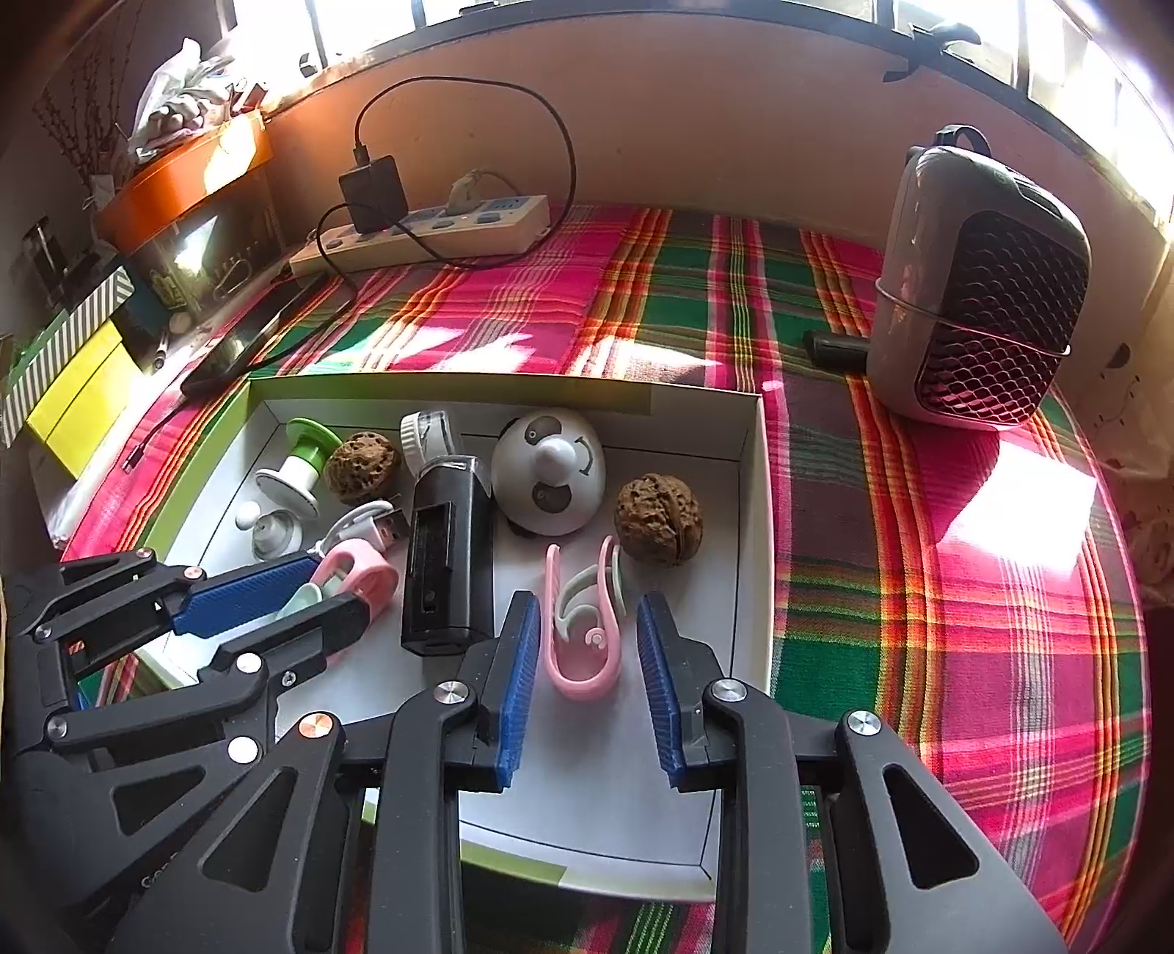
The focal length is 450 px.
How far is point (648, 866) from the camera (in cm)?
9.2
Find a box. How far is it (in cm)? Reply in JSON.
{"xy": [593, 816], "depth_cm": 10.3}
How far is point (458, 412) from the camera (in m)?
0.18
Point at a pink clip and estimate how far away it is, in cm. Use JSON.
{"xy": [352, 568], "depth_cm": 13.6}
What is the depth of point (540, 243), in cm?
30.6
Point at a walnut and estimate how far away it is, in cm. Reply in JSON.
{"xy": [658, 511], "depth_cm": 13.1}
